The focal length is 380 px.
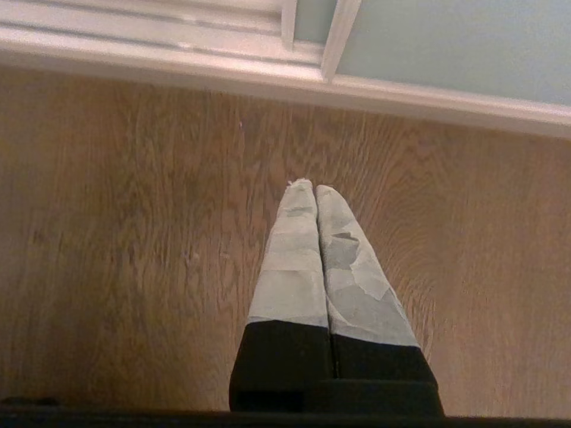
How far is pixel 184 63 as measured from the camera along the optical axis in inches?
20.93

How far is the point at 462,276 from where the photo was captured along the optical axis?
23.61 inches

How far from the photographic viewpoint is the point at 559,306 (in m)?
0.61

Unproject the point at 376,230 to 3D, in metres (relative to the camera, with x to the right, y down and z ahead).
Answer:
(0.139, 0.025, 0.593)

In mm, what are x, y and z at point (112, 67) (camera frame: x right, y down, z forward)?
(-261, -221, 568)

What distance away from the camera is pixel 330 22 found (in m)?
0.45

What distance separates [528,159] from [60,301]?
29.90 inches

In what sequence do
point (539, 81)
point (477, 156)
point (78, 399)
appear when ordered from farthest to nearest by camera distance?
point (477, 156) > point (78, 399) > point (539, 81)

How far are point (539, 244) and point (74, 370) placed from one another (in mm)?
742

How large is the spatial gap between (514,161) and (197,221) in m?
0.51

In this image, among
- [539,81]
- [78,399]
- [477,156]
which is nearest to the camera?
[539,81]

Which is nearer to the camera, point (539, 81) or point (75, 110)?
point (539, 81)

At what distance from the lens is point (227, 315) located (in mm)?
574

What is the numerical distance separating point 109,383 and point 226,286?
0.735 ft

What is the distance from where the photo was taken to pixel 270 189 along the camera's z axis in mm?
589

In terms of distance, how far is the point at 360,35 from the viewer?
0.42 meters

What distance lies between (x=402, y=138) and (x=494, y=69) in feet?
0.55

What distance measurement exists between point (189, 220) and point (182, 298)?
0.386 feet

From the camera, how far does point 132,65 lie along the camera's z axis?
0.54m

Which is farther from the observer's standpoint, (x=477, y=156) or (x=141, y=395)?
(x=477, y=156)

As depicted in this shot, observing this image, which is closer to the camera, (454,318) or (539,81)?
(539,81)

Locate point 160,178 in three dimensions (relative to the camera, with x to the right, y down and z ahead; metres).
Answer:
(-0.192, -0.055, 0.583)

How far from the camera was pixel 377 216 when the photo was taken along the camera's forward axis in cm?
59.5
